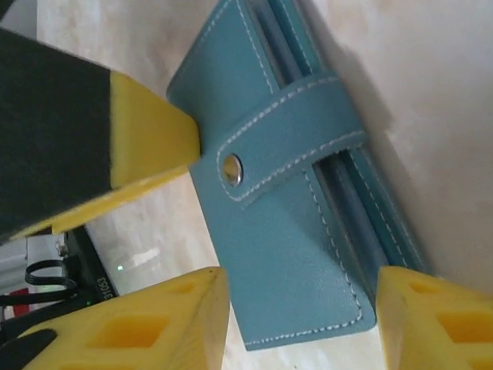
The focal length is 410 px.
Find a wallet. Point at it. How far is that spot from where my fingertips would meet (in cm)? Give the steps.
Where the fingertips would meet: at (303, 285), depth ≈ 9.3 cm
Wallet: at (306, 221), depth ≈ 11.2 cm
Forward = object depth - fingertip depth = 11.2 - 9.3 = 1.9 cm
Right of the fingertips ≈ 0.1 cm
Down from the fingertips ≈ -1.1 cm
Total distance = sqrt(forward^2 + right^2 + down^2) = sqrt(1.9^2 + 0.1^2 + (-1.1)^2) = 2.2 cm
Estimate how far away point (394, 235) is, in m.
0.104
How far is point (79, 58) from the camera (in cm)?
11.6
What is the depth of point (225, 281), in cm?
9.1
